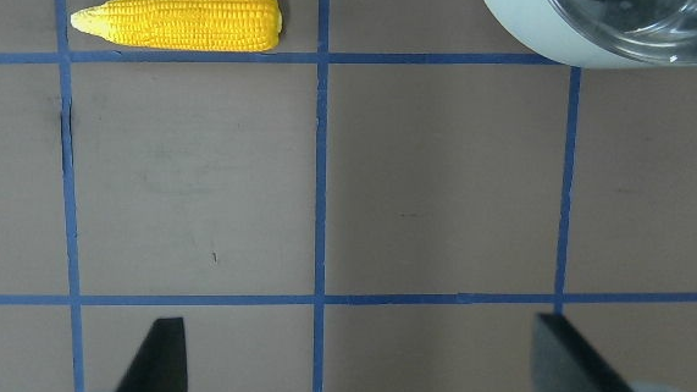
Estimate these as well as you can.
the corn position wrt fingertips: 8.7 cm left, then 11.0 cm up, then 33.1 cm forward
